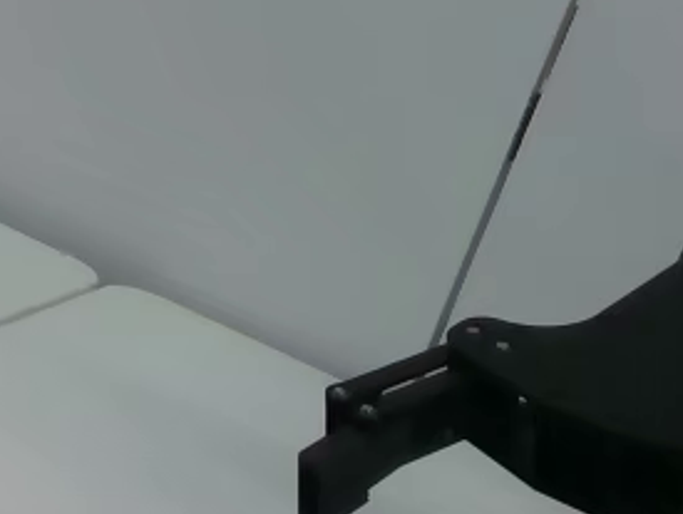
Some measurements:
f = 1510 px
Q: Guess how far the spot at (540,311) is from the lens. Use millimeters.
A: About 848 mm
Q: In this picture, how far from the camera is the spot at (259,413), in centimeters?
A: About 78.8 cm
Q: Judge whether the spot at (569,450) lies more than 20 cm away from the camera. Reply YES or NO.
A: YES
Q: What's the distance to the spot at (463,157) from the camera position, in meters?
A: About 0.841 m
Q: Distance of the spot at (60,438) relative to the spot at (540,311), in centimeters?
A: About 29.8 cm
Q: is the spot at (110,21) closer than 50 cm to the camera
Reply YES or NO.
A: NO
